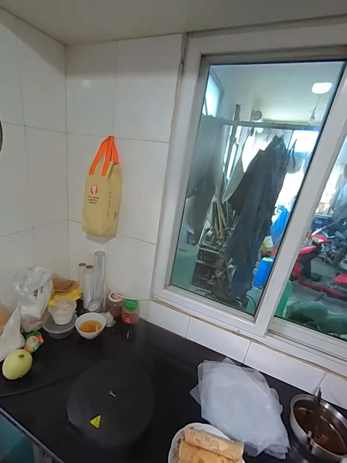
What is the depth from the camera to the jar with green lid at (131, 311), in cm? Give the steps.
Edge pixels: (129, 299), (129, 324)
Physical size across the line of sight ≈ 12.4 cm
Apparent size = 324 − 299 = 25 px
Focal length ≈ 220 px
Depth = focal length × physical size ÷ apparent size = 220 × 12.4 ÷ 25 = 109.1 cm
